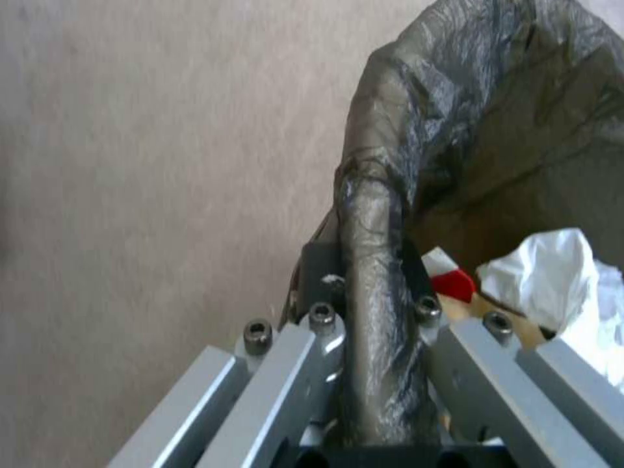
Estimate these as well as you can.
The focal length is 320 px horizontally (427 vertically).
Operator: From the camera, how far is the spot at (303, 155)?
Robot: 45.0 cm
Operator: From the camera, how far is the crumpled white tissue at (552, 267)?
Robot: 20.6 cm
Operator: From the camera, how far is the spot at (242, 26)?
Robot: 50.7 cm
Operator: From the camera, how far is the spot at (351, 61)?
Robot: 53.4 cm
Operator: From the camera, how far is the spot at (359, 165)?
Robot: 11.9 cm
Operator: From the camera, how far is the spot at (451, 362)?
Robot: 9.0 cm
